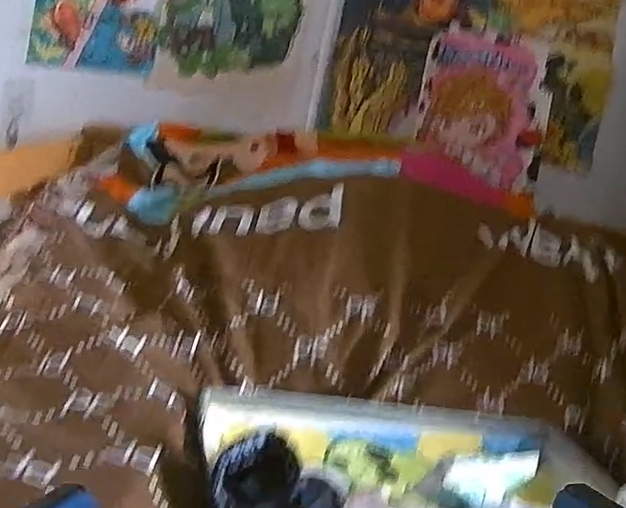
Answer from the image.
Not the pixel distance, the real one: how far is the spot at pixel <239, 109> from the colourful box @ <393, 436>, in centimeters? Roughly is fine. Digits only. 81
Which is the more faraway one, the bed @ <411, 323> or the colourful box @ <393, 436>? bed
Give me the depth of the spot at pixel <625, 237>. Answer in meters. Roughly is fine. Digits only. 1.27
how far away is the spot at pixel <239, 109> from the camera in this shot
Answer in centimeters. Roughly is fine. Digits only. 128
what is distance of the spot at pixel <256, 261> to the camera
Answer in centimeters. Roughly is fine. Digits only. 78
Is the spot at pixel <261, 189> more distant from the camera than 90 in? no
